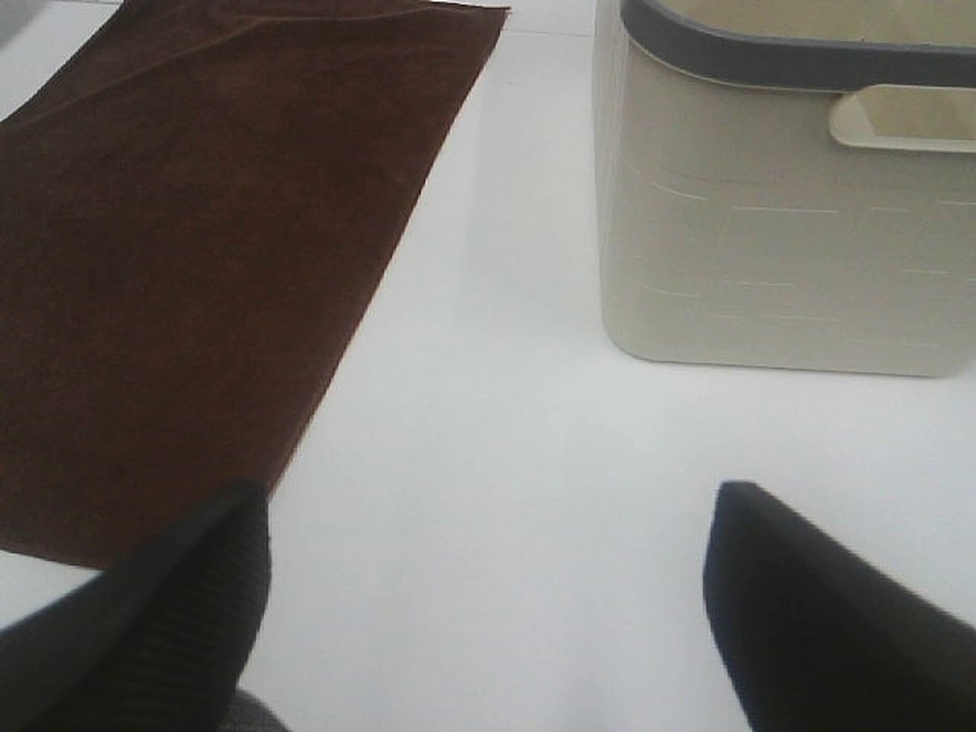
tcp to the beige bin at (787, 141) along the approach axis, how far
8.1 inches
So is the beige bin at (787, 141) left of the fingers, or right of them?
Right
